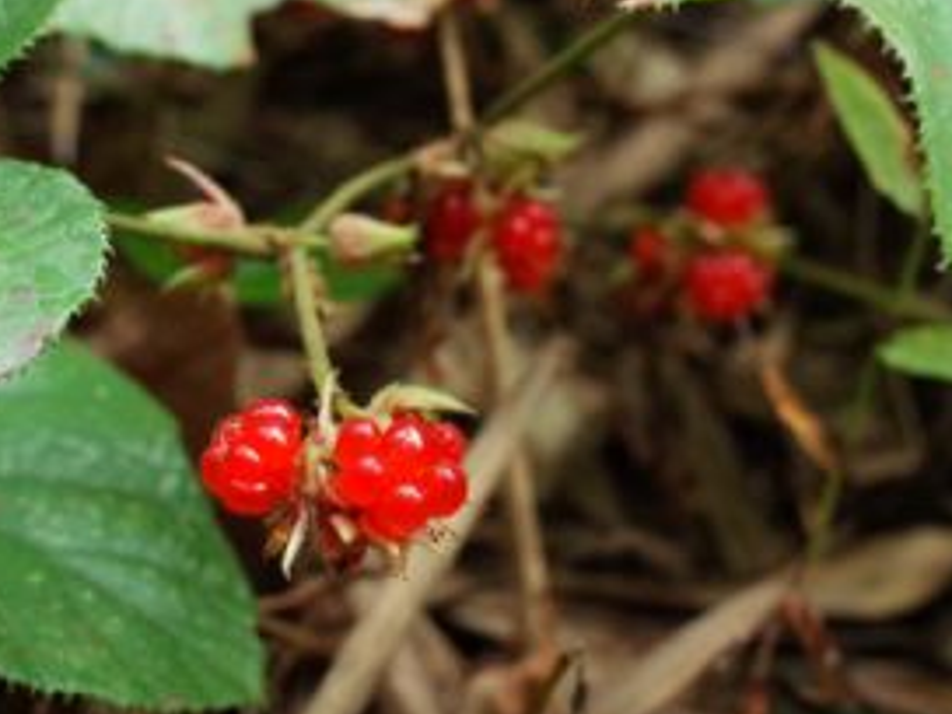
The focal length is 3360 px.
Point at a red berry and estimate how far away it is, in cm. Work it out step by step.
Position in the image: (397, 474)
Edge pixels: (330, 484), (460, 467)
Size in pixels = √((460 - 330)² + (484 - 467)²) = 131 px
True size ≈ 1.2 cm
Depth = focal length × true size / size in pixels = 3360 × 1.2 / 131 = 30.8 cm
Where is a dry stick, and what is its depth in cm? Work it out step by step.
Position in the image: (502, 376)
Edge pixels: (446, 12), (544, 656)
Size in pixels = √((544 - 446)² + (656 - 12)²) = 651 px
True size ≈ 7.6 cm
Depth = focal length × true size / size in pixels = 3360 × 7.6 / 651 = 39.2 cm
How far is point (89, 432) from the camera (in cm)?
35.0
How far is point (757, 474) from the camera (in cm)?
43.1
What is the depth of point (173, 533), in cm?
34.2
